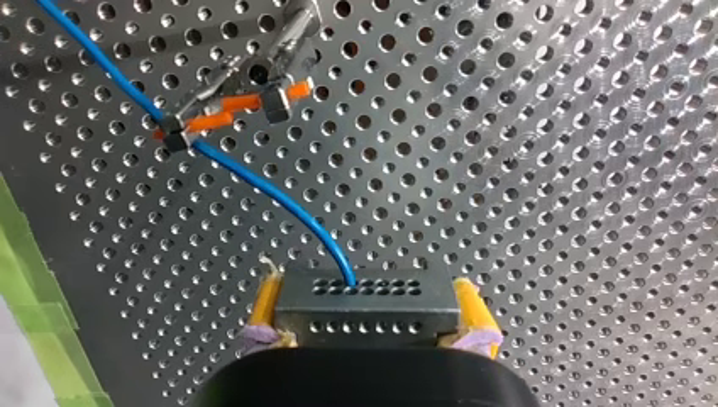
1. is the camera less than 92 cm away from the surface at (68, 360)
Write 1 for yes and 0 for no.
1
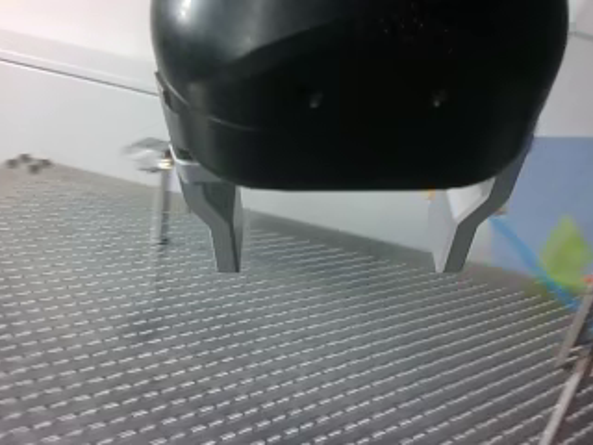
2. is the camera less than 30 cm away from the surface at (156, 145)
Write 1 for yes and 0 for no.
0
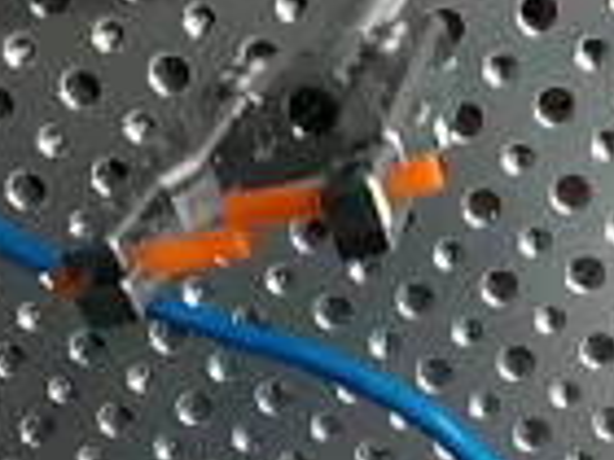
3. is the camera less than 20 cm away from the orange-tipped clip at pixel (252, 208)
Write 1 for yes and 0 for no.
1
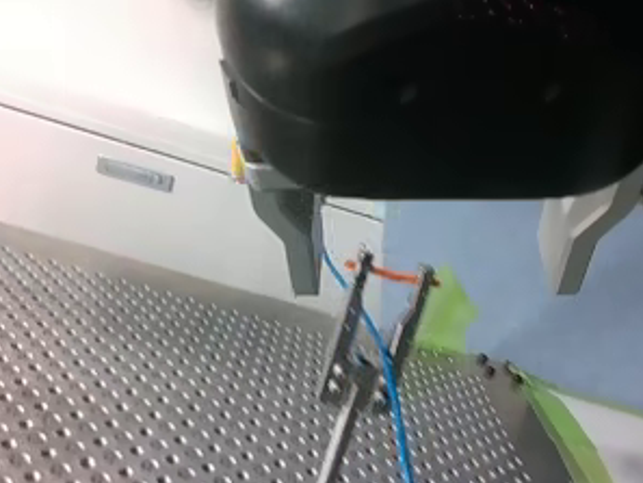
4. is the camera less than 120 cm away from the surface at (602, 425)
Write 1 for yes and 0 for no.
1
